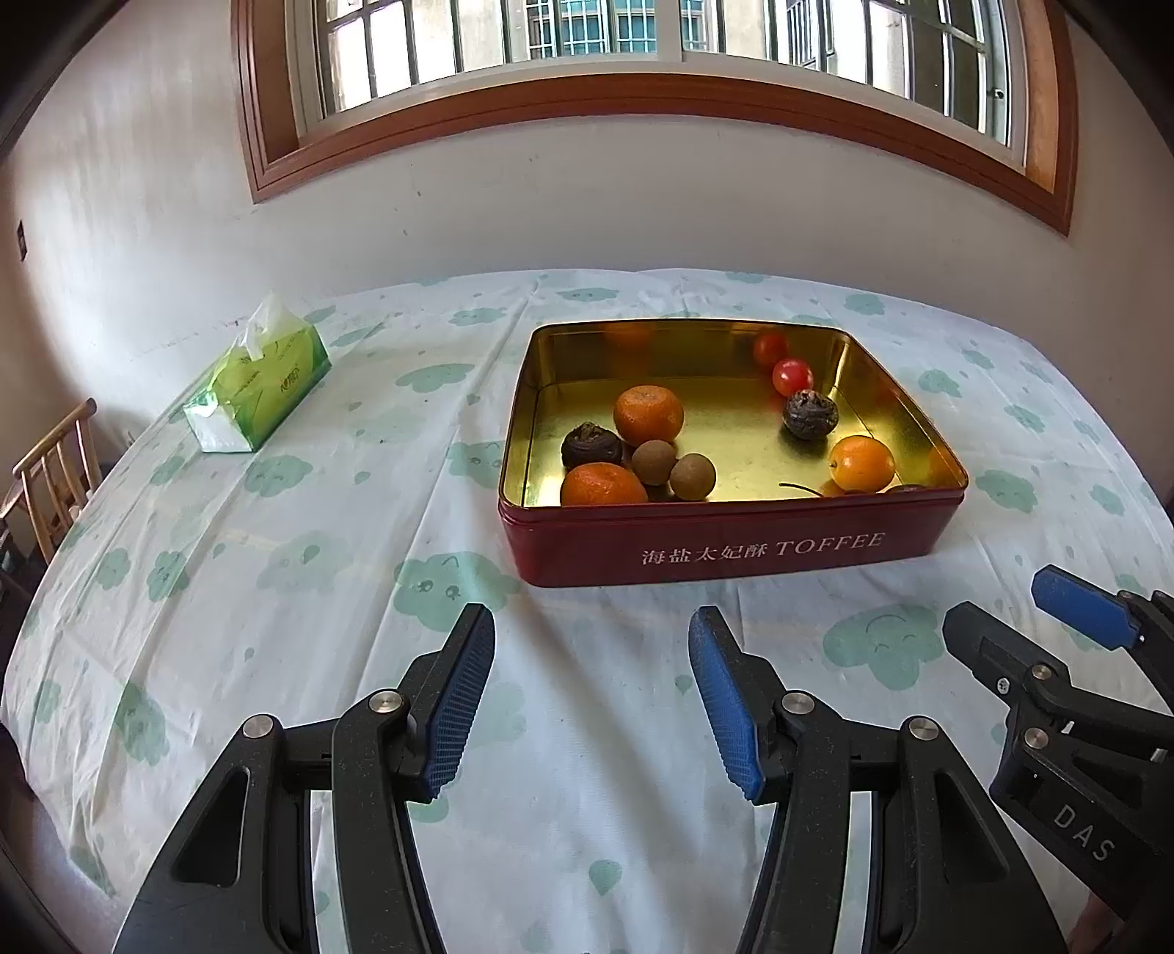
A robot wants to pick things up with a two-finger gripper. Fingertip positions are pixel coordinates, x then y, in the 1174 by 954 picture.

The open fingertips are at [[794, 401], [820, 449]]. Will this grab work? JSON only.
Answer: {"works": true}

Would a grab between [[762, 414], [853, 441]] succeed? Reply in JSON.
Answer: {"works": true}

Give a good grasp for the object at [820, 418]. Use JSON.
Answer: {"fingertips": [[773, 409], [845, 439]]}

